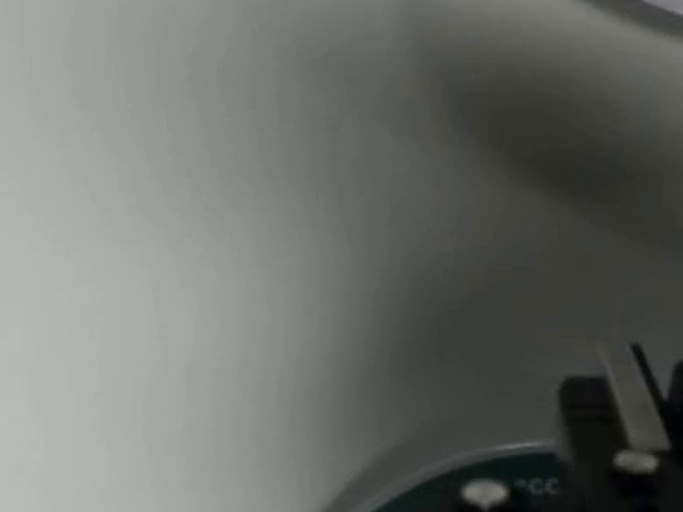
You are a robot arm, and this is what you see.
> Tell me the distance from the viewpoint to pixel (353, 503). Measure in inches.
Roughly 12.2 in
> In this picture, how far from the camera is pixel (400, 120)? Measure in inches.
Roughly 13.0 in
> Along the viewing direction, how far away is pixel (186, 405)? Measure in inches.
Roughly 12.6 in
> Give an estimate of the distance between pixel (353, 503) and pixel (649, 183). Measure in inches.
Roughly 5.3 in
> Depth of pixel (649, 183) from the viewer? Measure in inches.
Roughly 12.6 in
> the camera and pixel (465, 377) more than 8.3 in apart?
Yes
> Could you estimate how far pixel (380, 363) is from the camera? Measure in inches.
Roughly 12.5 in
